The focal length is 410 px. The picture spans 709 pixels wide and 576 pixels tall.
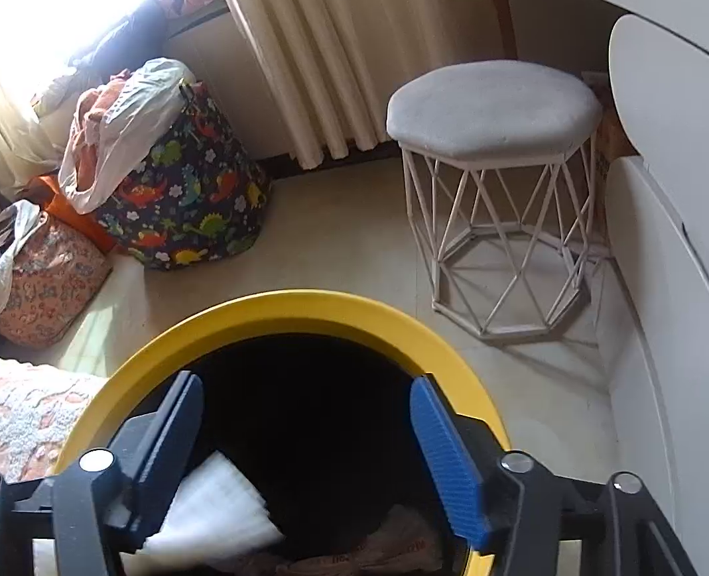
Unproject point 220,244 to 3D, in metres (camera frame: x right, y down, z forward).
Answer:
(-0.387, -0.125, 1.133)

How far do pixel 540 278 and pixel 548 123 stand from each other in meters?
0.446

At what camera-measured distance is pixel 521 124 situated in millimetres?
474

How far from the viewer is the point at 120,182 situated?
35.07 inches

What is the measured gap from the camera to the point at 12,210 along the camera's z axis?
3.623ft

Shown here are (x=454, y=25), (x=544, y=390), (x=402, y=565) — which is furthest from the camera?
(x=454, y=25)

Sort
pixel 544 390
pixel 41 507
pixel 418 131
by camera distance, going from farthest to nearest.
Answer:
pixel 544 390 → pixel 418 131 → pixel 41 507

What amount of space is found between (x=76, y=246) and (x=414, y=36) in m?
1.337

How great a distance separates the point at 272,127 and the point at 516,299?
0.903 m

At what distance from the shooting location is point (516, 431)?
0.642 metres

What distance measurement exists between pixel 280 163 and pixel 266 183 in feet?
0.334

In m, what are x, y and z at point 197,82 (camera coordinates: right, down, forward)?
(-0.440, -0.599, 1.008)

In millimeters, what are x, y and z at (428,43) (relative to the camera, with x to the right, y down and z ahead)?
(205, -621, 897)

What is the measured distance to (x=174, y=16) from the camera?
0.969m

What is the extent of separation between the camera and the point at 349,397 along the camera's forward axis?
26.3cm

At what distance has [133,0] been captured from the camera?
92.8cm

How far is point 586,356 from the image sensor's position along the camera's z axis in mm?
678

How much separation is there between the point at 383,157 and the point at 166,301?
82.8 cm

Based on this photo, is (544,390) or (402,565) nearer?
(402,565)

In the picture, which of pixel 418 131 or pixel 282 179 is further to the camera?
pixel 282 179

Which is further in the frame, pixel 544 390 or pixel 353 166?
pixel 353 166

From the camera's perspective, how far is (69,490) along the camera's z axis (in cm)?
5.6

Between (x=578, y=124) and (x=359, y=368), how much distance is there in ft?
1.476
